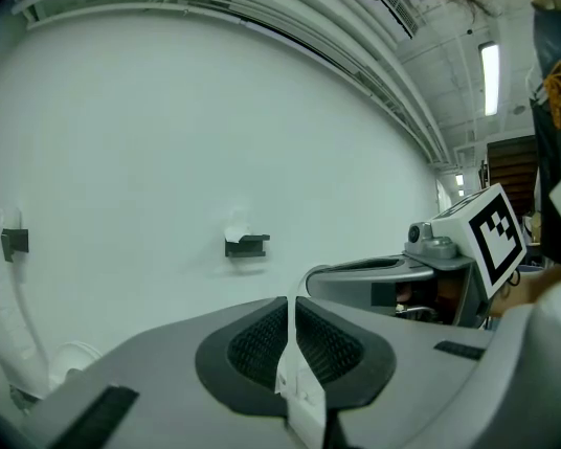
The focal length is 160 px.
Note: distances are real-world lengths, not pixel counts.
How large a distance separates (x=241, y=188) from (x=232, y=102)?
486 mm

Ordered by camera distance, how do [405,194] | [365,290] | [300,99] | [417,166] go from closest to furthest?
[365,290]
[300,99]
[405,194]
[417,166]

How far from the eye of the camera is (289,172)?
85.2cm

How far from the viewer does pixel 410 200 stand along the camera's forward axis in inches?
71.53

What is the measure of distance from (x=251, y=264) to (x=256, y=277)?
0.075m

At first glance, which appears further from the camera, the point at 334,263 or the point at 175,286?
the point at 334,263

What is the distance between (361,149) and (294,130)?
0.736m

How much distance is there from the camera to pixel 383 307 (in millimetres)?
96

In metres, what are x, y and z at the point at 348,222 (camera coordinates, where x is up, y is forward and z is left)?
(0.013, 1.085, -0.488)

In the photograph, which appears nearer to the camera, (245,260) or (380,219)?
(245,260)

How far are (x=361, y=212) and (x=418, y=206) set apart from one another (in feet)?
5.698

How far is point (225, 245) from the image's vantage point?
2.217 ft

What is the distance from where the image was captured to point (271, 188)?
797 mm

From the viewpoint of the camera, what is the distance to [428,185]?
2.494 metres

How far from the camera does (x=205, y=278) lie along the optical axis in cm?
63.2

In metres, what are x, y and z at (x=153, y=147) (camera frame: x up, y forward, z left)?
(0.320, 0.527, 0.542)

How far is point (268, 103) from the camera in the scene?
793mm

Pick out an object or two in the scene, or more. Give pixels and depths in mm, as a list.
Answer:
- black wall holder (247, 247): 712 mm
